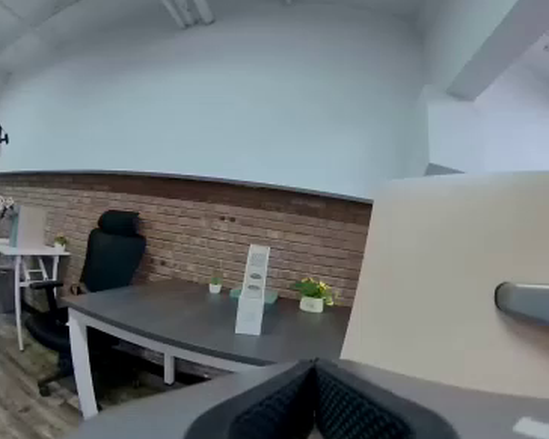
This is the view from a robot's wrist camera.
which of the spot at pixel (x=257, y=65) and the spot at pixel (x=266, y=358) does the camera see from farther away
Answer: spot at pixel (x=257, y=65)
If I'm looking through this camera, how far away is the spot at pixel (x=183, y=205) (m)? Roughly is fine. Leave out the unit.
Answer: 1.6
Checking: how far is the spot at pixel (x=432, y=121) from my camera right now (m)? Roughly is fine. Leave out the unit.
Answer: 1.1
The spot at pixel (x=180, y=76) — depth (m)? Roughly is fine. Leave out the unit.
Answer: 1.6
What's the range from the camera to the spot at pixel (x=174, y=151) (m)? Roughly is fine. Leave out the unit.
Answer: 1.5
How far does the spot at pixel (x=506, y=323) sit from the spot at pixel (x=266, y=358) (m)? Roughly is fine. Leave out the unit.
Answer: 0.6
distance the spot at pixel (x=174, y=151) and the spot at pixel (x=257, y=65)
Use m. Roughly is fine. Leave out the unit.
Answer: 0.8
The spot at pixel (x=183, y=205) to the spot at pixel (x=180, y=76), how far (m)? Roughly is fine. Leave out the unit.
Answer: 1.0
